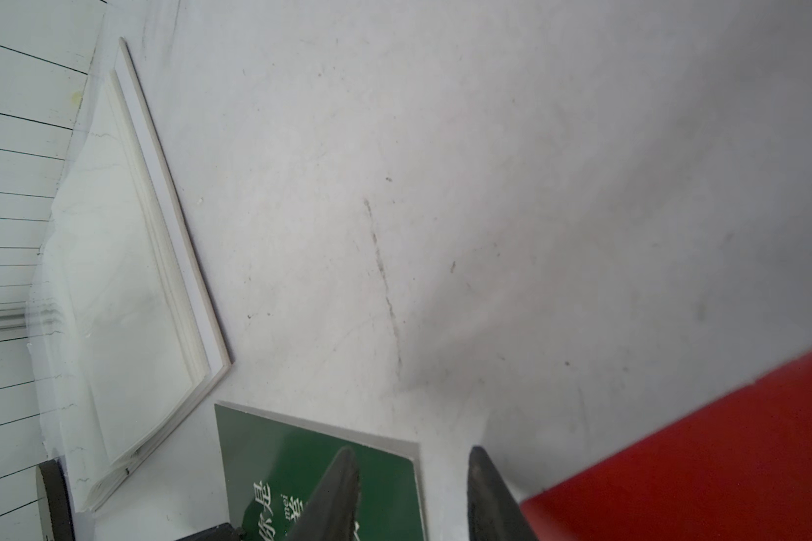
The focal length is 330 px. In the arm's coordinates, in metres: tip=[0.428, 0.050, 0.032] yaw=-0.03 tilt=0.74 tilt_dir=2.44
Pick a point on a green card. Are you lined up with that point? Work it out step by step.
Green card: pixel (275, 456)
Going straight down, the gripper lands at: (441, 440)
Error right in the picture ≈ -0.094 m
Error up in the picture ≈ -0.035 m
Picture right, in the arm's axes = (cos(yaw), sin(yaw)) = (cos(-0.03), sin(-0.03)) = (1.000, -0.030)
Picture up, in the arm's axes = (-sin(yaw), cos(yaw)) = (0.030, 1.000)
Move = error right × picture right + error up × picture up = -0.094 × (1.000, -0.030) + (-0.035) × (0.030, 1.000) = (-0.095, -0.032) m
Goal = tip + move = (0.428, 0.050) + (-0.095, -0.032) = (0.333, 0.018) m
Length of the move = √((-0.095)² + (-0.032)²) = 0.100 m
Lined up (within 0.02 m)? 0.100 ≥ 0.02, so no
